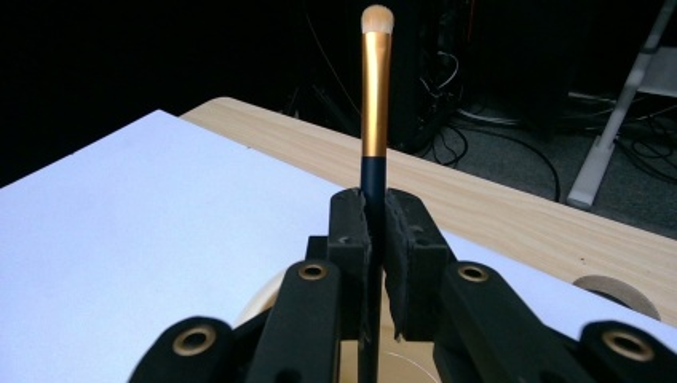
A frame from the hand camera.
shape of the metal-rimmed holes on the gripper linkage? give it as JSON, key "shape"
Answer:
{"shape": "round"}
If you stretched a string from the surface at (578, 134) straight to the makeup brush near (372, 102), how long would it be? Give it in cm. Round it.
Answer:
169 centimeters
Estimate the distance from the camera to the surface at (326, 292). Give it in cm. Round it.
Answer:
6 centimeters
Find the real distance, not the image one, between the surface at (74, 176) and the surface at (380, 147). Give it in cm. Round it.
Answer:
44 centimeters
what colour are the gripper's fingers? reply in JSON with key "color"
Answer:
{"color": "black"}
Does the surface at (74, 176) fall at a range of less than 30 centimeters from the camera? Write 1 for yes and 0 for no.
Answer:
0
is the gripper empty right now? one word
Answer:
No
